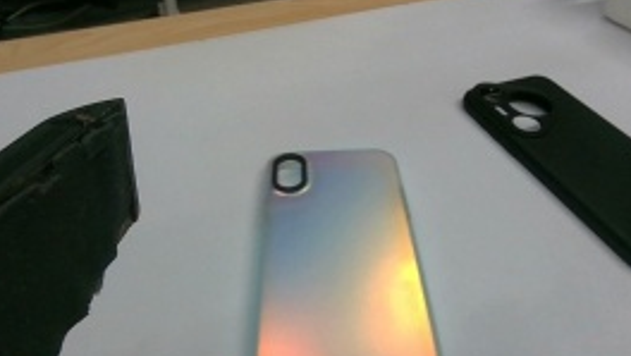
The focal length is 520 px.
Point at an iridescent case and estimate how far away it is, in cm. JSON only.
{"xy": [347, 328], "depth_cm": 22.0}
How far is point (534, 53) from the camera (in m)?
0.433
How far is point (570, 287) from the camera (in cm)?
24.4
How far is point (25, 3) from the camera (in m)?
1.806
